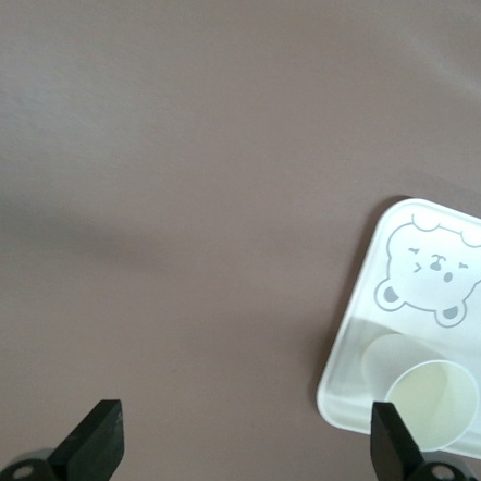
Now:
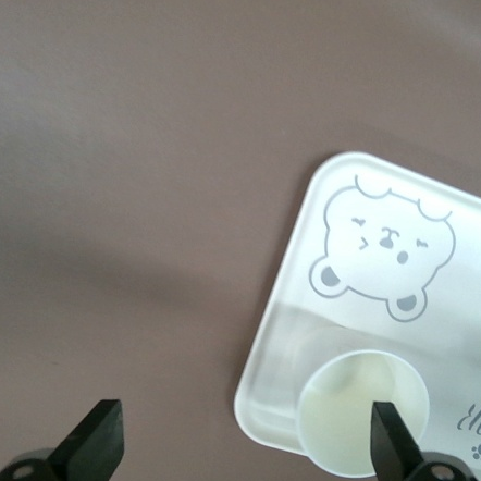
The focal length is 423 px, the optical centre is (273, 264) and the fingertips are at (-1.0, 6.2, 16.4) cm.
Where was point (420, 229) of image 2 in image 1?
[462, 254]
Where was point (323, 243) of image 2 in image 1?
[386, 268]
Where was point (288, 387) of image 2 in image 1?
[358, 382]
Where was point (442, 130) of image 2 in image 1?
[480, 174]
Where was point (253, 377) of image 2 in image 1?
[330, 375]
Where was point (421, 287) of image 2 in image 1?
[462, 300]
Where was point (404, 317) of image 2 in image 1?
[448, 323]
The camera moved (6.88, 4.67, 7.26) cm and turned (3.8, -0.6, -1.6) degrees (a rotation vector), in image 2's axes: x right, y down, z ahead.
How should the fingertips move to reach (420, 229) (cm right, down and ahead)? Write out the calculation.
Same point in image 1: (462, 254)
Lens distortion: small
With the camera's turn undone = (462, 254) rotated by (-3.8, 0.6, 1.6) degrees = (467, 287)
Parallax in y = 287 - 229 = 58 px
Pixels from centre = 287 - 264 = 23 px
Depth = (focal length * move down - pixels from centre * move ahead) / parallax = (423 * 4.67 - 23 * 7.26) / 58 = (1975.41 - 166.98) / 58 = 1808.43 / 58 = 31.2 cm
Right of the camera = (x - centre x) * depth / focal length = (420 - 273) * 31.2 / 423 = 10.8 cm
Down from the camera = (y - centre y) * depth / focal length = (229 - 264) * 31.2 / 423 = -2.6 cm
Offset = (right, down, depth) - fingertips = (10.8, -2.6, 31.2) - (-1.0, 6.2, 16.4) = (11.8, -8.8, 14.8) cm
Would the fingertips close on that exact spot? no
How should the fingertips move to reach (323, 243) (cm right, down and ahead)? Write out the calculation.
Same point in image 1: (386, 268)
Lens distortion: small
With the camera's turn undone = (386, 268) rotated by (-3.8, 0.6, 1.6) degrees = (391, 299)
Parallax in x = 391 - 323 = 68 px
Pixels from centre = 391 - 273 = 118 px
Depth = (focal length * move right - pixels from centre * move ahead) / parallax = (423 * 6.88 - 118 * 7.26) / 68 = (2910.24 - 856.68) / 68 = 2053.56 / 68 = 30.2 cm
Right of the camera = (x - centre x) * depth / focal length = (323 - 273) * 30.2 / 423 = 3.6 cm
Down from the camera = (y - centre y) * depth / focal length = (243 - 264) * 30.2 / 423 = -1.5 cm
Offset = (right, down, depth) - fingertips = (3.6, -1.5, 30.2) - (-1.0, 6.2, 16.4) = (4.6, -7.7, 13.8) cm
Would the fingertips close on that exact spot? no
